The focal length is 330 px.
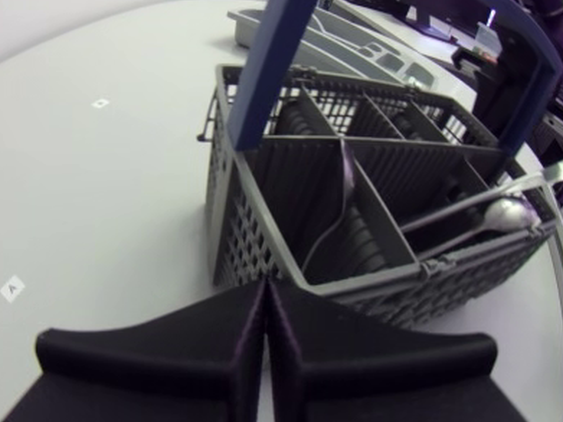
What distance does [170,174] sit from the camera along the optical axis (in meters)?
0.27

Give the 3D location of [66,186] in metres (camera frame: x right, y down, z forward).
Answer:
(-0.181, -0.019, 0.233)

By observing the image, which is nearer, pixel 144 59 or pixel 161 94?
pixel 161 94

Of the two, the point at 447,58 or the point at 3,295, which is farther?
the point at 447,58

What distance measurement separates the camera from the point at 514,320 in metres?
0.26

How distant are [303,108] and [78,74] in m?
0.34

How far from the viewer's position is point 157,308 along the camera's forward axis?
0.634 ft

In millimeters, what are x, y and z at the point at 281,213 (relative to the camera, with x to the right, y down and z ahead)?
(0, 2, 194)

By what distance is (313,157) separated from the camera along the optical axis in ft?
0.57

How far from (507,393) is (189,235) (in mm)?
307

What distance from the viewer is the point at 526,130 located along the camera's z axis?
0.22 m

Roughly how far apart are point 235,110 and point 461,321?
0.830ft

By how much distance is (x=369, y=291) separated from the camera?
11.4 centimetres

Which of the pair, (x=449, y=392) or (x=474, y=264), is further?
(x=474, y=264)

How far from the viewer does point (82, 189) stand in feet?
0.77

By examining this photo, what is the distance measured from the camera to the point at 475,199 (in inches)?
7.96

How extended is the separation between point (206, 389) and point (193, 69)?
1.465ft

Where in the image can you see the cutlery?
[510, 216]
